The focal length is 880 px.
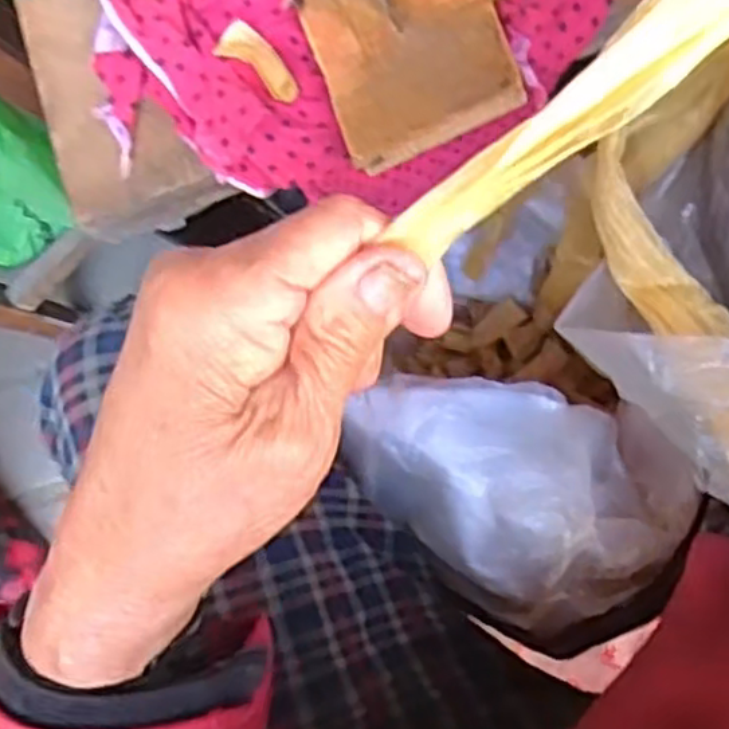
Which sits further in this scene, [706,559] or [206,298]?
[706,559]

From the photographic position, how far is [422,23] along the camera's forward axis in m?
0.38

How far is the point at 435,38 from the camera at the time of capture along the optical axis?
14.80 inches

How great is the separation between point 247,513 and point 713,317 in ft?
0.78

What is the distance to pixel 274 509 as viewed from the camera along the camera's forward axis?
0.21m

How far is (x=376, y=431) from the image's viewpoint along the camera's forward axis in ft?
1.43

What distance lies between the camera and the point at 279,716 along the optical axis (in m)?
0.39

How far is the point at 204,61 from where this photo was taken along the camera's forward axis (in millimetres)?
410

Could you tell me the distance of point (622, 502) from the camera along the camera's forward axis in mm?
439

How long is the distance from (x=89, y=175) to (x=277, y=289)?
0.26 m

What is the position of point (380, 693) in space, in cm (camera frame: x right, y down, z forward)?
(0.8, 14.9, 40.2)

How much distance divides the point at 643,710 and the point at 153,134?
0.34 meters

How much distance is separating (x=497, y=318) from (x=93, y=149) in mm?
266

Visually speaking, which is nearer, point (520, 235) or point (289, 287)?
point (289, 287)

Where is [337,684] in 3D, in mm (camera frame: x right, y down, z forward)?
(-11, 141, 393)

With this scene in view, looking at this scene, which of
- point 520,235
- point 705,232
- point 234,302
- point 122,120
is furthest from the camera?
point 520,235

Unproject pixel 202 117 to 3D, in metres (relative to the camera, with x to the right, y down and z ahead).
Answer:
(-0.070, -0.109, 0.404)

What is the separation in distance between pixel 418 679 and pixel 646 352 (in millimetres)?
187

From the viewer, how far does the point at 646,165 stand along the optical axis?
0.41 m

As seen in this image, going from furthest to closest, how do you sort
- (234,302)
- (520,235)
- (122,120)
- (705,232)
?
(520,235) > (122,120) > (705,232) > (234,302)

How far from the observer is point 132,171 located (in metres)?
0.42

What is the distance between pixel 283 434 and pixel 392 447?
227 mm
